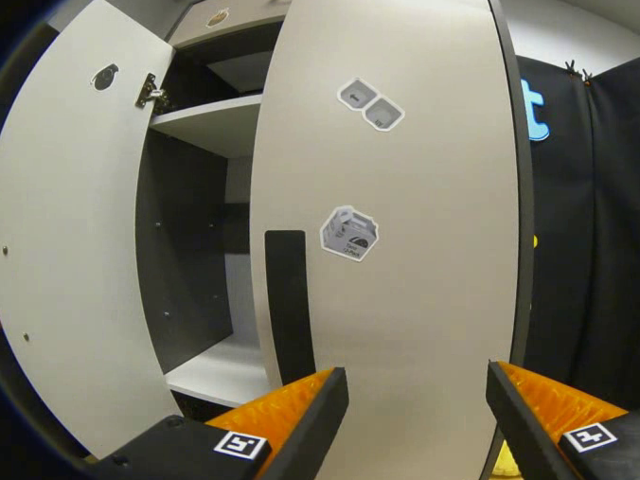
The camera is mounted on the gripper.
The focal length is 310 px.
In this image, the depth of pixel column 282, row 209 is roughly 11.9 inches.
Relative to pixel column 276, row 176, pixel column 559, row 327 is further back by 20.4 inches.
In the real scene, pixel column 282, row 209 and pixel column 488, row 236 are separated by 8.2 inches, point to point.
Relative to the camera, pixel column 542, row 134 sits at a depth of 32.4 inches.
